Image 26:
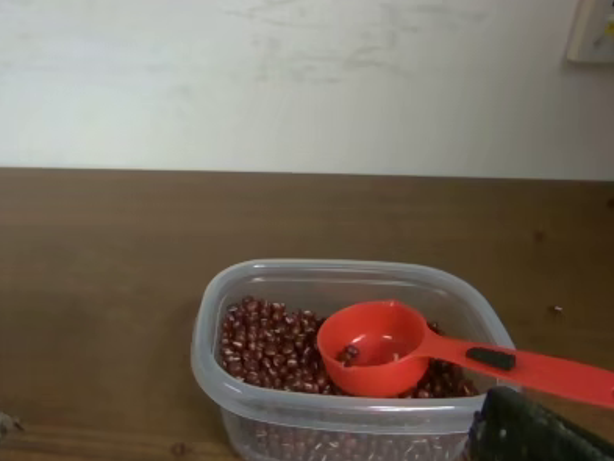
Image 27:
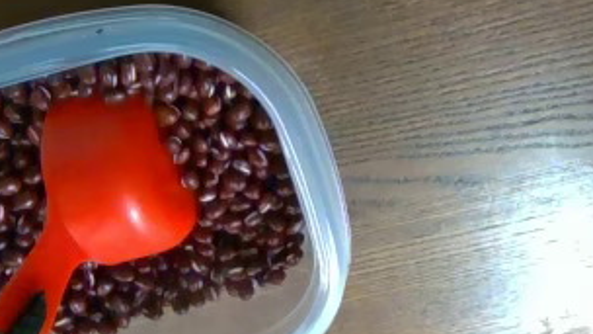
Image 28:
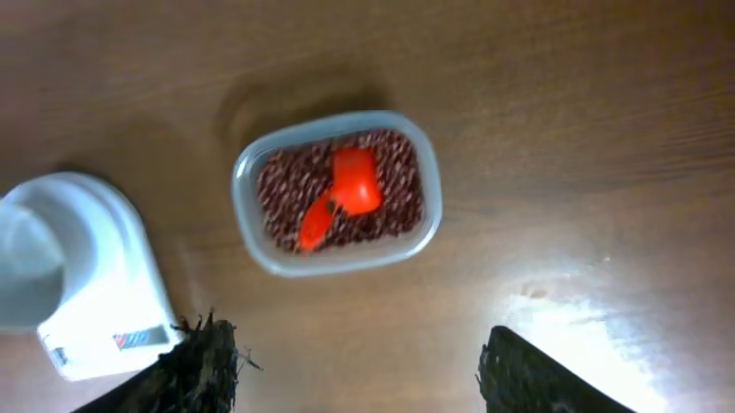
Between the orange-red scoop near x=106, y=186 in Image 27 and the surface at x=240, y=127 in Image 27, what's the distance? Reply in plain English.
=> Straight-line distance, the orange-red scoop near x=106, y=186 in Image 27 to the surface at x=240, y=127 in Image 27: 4.2cm.
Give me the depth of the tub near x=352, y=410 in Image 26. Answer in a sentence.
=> The camera is separated from the tub near x=352, y=410 in Image 26 by 22.6cm.
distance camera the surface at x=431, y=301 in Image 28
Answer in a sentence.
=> By my estimate, the surface at x=431, y=301 in Image 28 is 37.4cm from the camera.
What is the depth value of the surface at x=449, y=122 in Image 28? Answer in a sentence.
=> By my estimate, the surface at x=449, y=122 in Image 28 is 34.3cm from the camera.
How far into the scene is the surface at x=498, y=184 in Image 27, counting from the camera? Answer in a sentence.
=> The camera sees the surface at x=498, y=184 in Image 27 at a depth of 25.3cm.
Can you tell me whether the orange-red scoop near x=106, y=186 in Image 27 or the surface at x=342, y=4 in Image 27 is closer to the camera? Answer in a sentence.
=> Of the orange-red scoop near x=106, y=186 in Image 27 and the surface at x=342, y=4 in Image 27, the one in front from the camera's view is the orange-red scoop near x=106, y=186 in Image 27.
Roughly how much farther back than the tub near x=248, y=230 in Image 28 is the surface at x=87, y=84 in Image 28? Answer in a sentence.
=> The distance from the camera to the surface at x=87, y=84 in Image 28 exceeds that to the tub near x=248, y=230 in Image 28 by 7.6cm.
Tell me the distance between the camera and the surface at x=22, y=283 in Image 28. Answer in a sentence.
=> The surface at x=22, y=283 in Image 28 is at a depth of 37.0cm.
